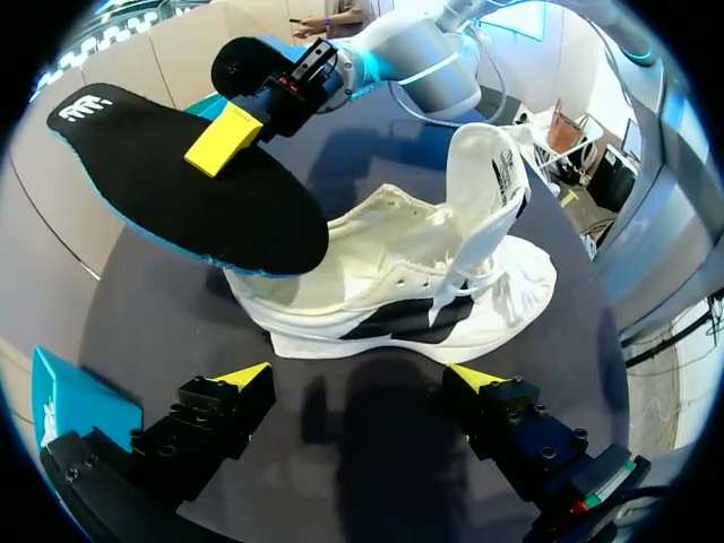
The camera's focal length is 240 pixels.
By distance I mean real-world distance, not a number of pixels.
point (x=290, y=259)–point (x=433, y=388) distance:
16.2 cm
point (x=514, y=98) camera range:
87.0 cm
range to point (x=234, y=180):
10.4 cm
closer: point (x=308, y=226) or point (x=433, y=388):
point (x=308, y=226)
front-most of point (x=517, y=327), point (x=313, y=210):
point (x=313, y=210)
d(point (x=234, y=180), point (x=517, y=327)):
22.6 cm
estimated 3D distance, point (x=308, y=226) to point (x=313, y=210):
1.4 cm
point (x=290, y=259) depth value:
11.3 cm
